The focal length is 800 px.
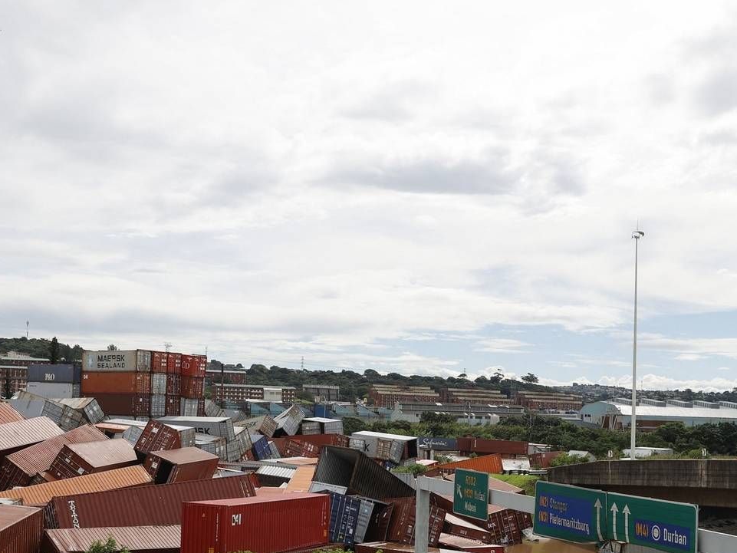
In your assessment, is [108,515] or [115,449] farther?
[115,449]

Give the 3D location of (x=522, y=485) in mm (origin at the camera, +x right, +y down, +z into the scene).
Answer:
(11180, 15290, 58566)

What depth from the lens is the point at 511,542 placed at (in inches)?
1746

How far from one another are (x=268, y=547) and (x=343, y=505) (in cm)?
659

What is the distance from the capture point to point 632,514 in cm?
1798

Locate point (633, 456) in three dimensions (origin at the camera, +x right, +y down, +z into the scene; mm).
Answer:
(18000, 12424, 55699)

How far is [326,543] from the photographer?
110 ft

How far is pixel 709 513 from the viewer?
47970mm

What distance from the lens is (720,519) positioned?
46.8 meters

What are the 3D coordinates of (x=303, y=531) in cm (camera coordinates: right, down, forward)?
(-262, 1030, 3148)

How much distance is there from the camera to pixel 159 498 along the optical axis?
1298 inches

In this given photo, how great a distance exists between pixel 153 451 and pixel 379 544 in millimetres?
14507

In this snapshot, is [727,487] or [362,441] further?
[362,441]

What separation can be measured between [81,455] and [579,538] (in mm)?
26394

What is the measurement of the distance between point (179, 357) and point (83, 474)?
3987cm

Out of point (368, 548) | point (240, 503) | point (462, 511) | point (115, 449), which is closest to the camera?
point (462, 511)

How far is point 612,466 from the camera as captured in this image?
42412mm

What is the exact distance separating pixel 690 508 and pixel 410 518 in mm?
20529

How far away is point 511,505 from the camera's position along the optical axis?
21007mm

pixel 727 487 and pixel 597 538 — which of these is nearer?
pixel 597 538

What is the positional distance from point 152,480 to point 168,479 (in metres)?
0.79

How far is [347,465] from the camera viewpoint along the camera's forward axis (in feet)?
135

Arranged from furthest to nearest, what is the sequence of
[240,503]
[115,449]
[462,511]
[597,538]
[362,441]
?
[362,441]
[115,449]
[240,503]
[462,511]
[597,538]
